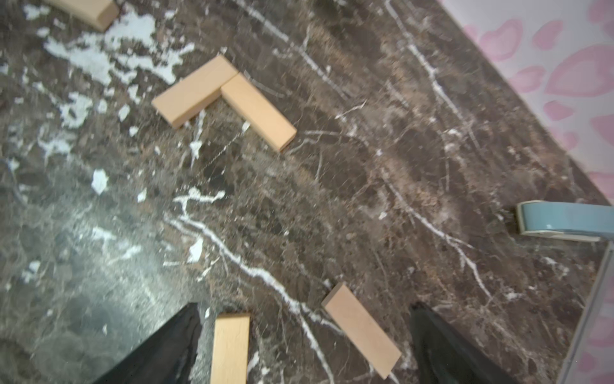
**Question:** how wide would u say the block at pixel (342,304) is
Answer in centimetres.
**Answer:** 3.1 centimetres.

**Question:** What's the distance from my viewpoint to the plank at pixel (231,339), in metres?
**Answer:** 0.190 metres.

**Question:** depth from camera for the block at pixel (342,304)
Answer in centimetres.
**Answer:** 21.7 centimetres.

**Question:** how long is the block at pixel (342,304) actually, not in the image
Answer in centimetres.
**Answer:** 9.4 centimetres.

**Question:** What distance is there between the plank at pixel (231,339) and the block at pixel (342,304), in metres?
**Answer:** 0.107 metres.

